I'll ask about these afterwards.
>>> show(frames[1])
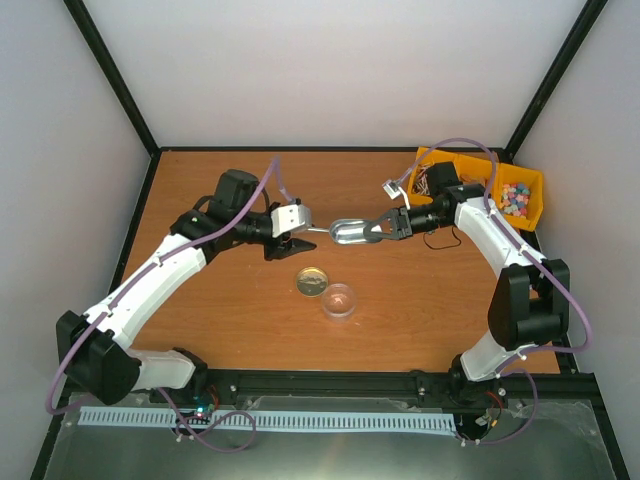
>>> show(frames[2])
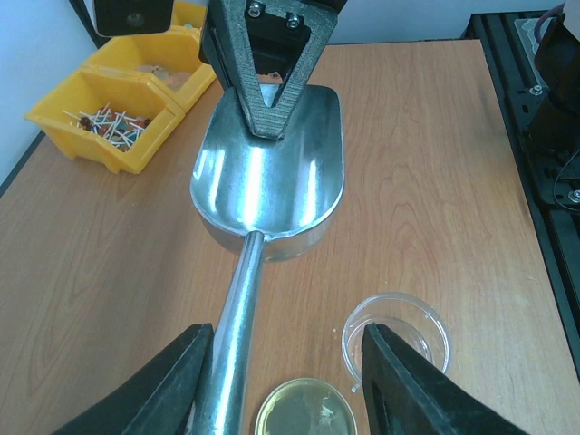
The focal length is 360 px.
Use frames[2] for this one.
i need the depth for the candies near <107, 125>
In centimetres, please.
around 53.8 cm

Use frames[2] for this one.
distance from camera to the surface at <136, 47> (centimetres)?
around 61.1 cm

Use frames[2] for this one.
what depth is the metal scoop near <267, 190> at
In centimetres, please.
around 16.6 cm

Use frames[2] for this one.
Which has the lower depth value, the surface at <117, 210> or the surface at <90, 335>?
the surface at <90, 335>

